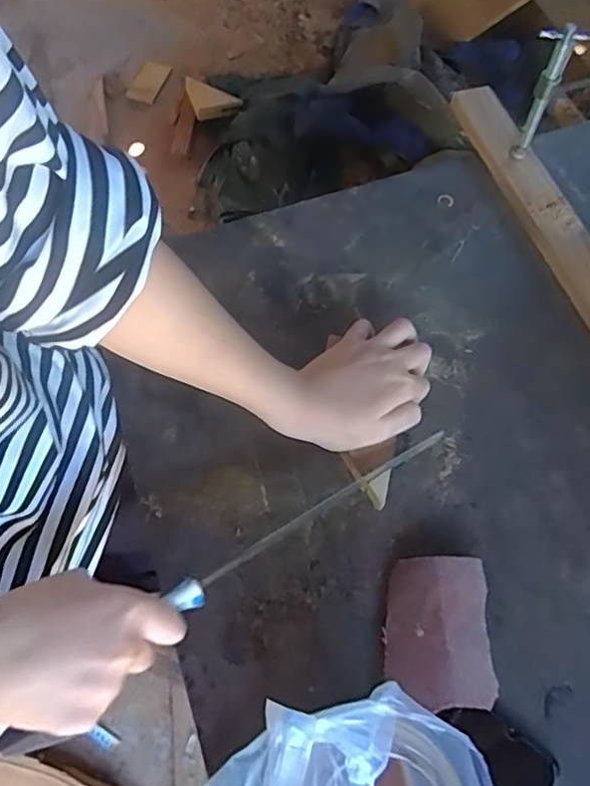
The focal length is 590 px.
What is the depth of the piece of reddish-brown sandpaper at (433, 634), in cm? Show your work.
Endpoints: (438, 556), (438, 713)
Actual size ≈ 11.1 cm
Apparent size = 713 - 556 = 157 px
Depth = focal length · actual size / apparent size = 590 · 11.1 / 157 = 41.7 cm
